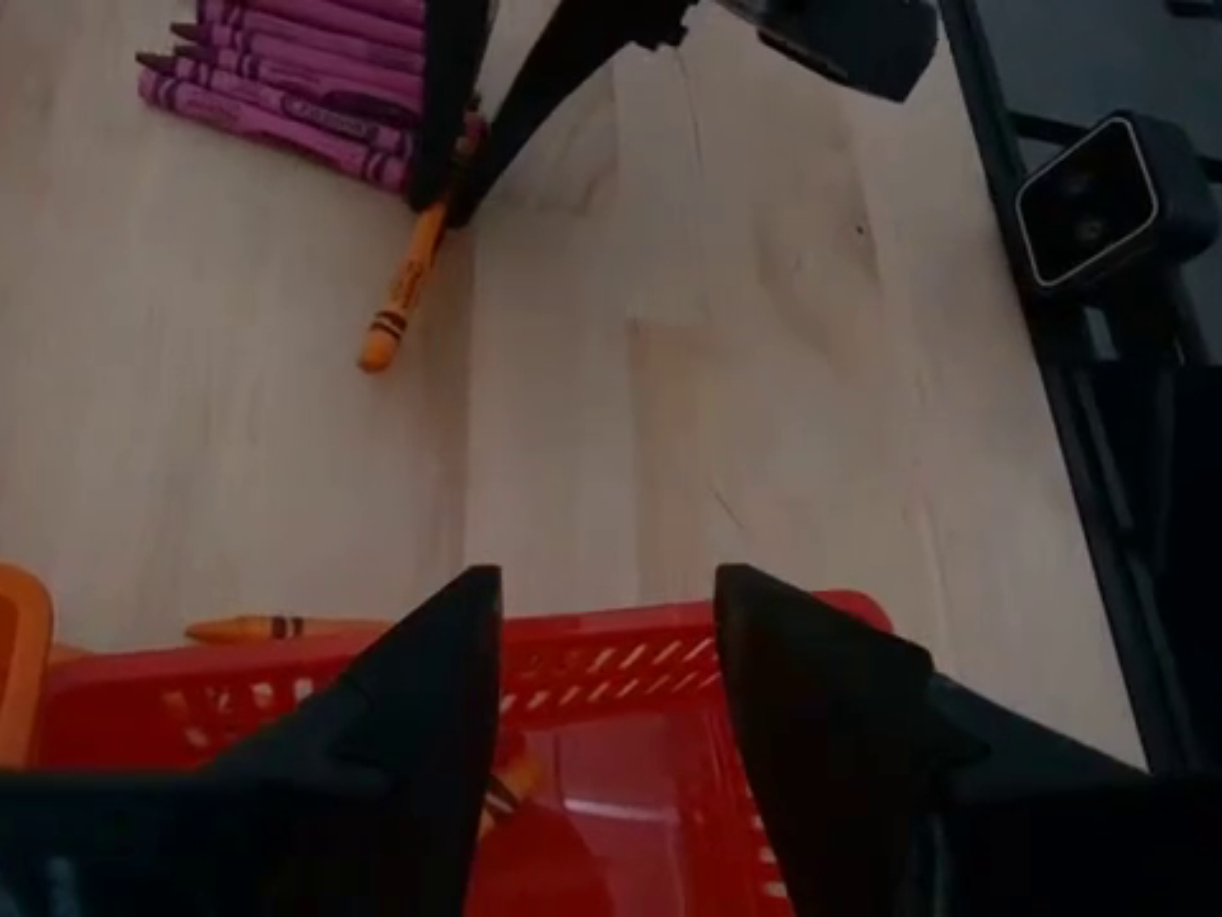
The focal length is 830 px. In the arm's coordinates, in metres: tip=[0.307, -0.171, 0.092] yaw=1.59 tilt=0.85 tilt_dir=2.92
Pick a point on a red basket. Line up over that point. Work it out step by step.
Red basket: at (594, 762)
Where the gripper would land: (484, 729)
Gap right in the picture ≈ 0.027 m
Gap up in the picture ≈ -0.007 m
Picture right, in the arm's axes = (cos(yaw), sin(yaw)) = (cos(1.59), sin(1.59)) = (-0.019, 1.000)
Picture up, in the arm's axes = (-sin(yaw), cos(yaw)) = (-1.000, -0.019)
Move = gap right * picture right + gap up * picture up = 0.027 * (-0.019, 1.000) + (-0.007) * (-1.000, -0.019) = (0.006, 0.027) m
Target = tip + move = (0.307, -0.171) + (0.006, 0.027) = (0.313, -0.144) m
Length of the move = sqrt(0.006^2 + 0.027^2) = 0.028 m
Lined up to begin with (within 0.02 m)? 0.028 >= 0.02, so no
